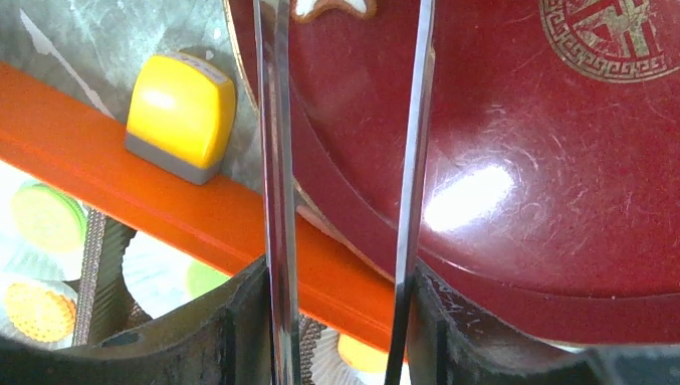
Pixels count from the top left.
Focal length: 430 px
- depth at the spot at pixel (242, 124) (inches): 8.5
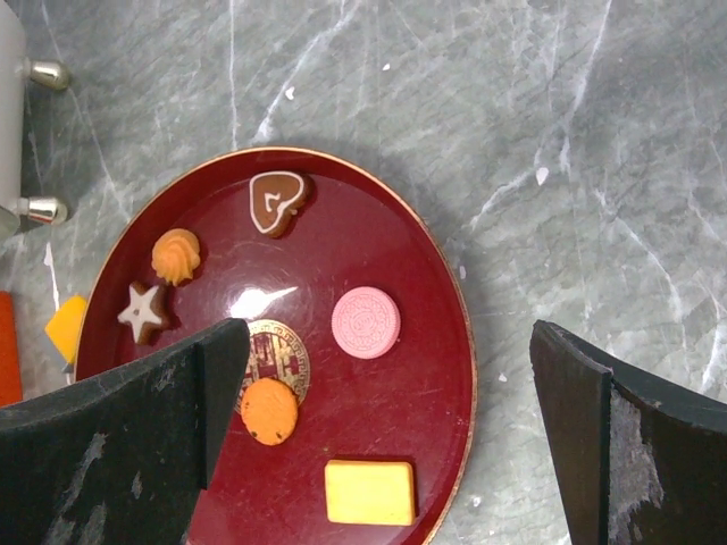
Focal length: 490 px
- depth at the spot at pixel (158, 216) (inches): 15.0
